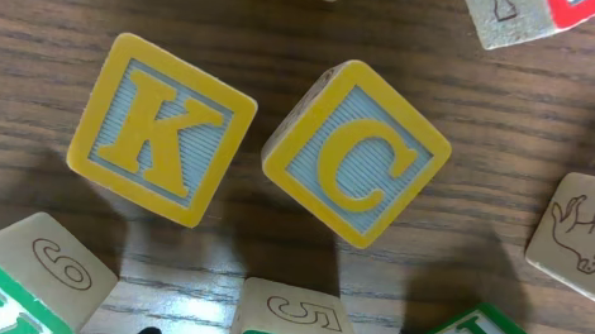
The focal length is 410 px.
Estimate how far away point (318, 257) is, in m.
0.122
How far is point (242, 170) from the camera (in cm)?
11.5
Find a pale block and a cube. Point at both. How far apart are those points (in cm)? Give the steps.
Pale block: at (355, 153), depth ≈ 8.5 cm
Cube: at (6, 305), depth ≈ 8.9 cm
Gap across the image ≈ 8.2 cm
Depth gap = 8.9 - 8.5 = 0.4 cm
Total distance = √(gap across the image² + depth gap²) = √(8.2² + 0.4²) = 8.2 cm
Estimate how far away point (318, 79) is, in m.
0.110
